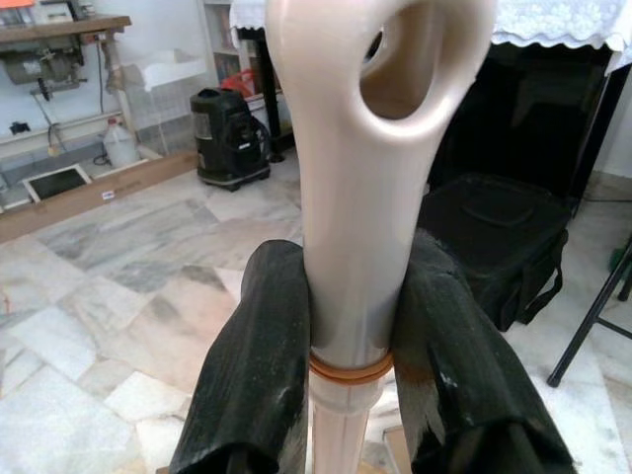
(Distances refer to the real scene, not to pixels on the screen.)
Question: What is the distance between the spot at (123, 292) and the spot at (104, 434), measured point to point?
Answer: 0.474 m

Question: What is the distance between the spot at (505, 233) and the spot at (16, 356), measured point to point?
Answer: 1.303 m

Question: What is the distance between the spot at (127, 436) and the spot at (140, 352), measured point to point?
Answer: 0.230 m

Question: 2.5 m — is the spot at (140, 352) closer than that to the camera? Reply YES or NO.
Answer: YES

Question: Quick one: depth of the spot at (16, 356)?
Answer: 1.072 m

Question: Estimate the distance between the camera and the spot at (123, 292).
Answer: 1.254 m

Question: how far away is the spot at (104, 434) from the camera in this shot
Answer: 0.882 m

